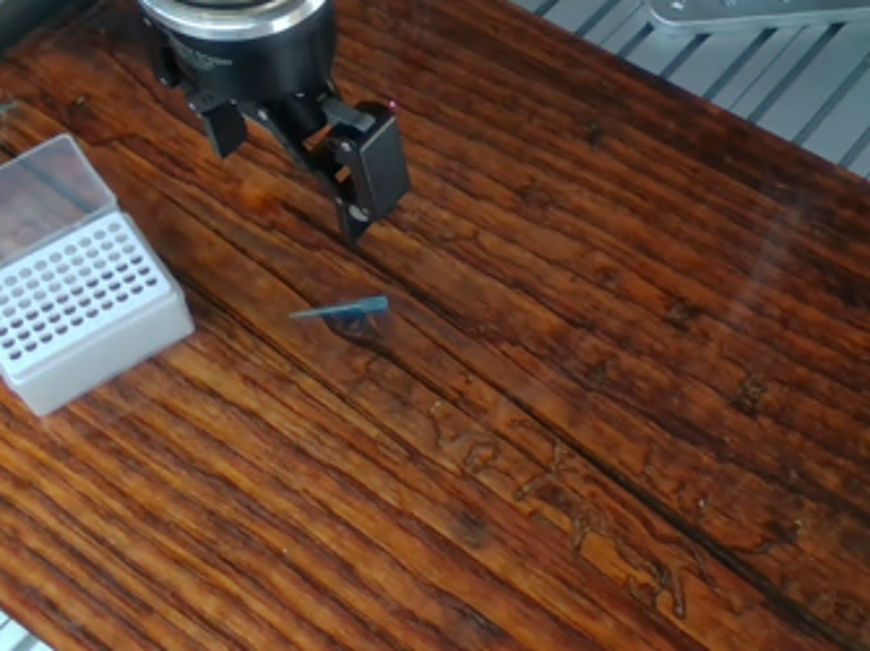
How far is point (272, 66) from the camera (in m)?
0.513
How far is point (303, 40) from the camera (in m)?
0.514
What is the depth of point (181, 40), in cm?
50.8
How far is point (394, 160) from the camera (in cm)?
56.5
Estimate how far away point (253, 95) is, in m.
0.525
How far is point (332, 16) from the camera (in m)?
0.531
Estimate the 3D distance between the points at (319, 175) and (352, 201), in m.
0.022
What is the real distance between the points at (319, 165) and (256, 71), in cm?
7.1
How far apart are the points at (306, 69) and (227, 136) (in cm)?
13.7
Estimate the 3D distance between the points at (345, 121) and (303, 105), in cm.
2.1
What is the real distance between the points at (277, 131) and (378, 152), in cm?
4.8
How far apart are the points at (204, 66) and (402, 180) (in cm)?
11.1
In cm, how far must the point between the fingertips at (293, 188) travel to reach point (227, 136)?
4.5
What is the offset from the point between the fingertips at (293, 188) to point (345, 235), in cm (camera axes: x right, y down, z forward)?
3.2, 2.7, -2.7
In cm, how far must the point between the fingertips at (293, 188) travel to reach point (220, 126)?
5.0
